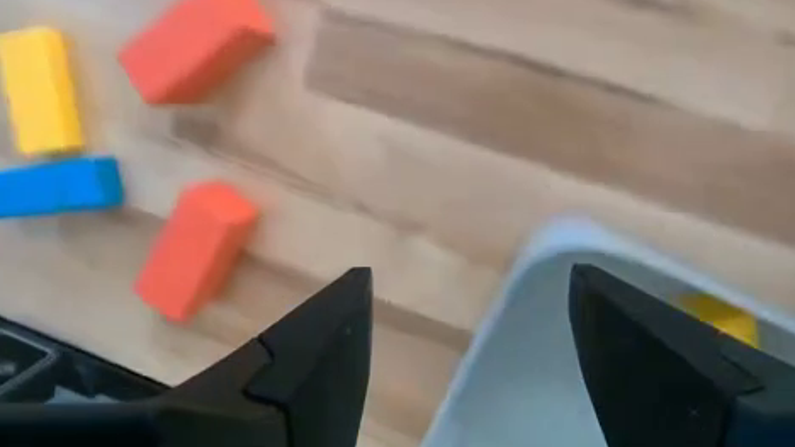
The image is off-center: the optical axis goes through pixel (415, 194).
Work out the vector from the gripper's fingertips to the blue bar, giving x, y, z in m along the camera axes x right, y down, z forward.
Answer: (-0.195, -0.022, 0.172)
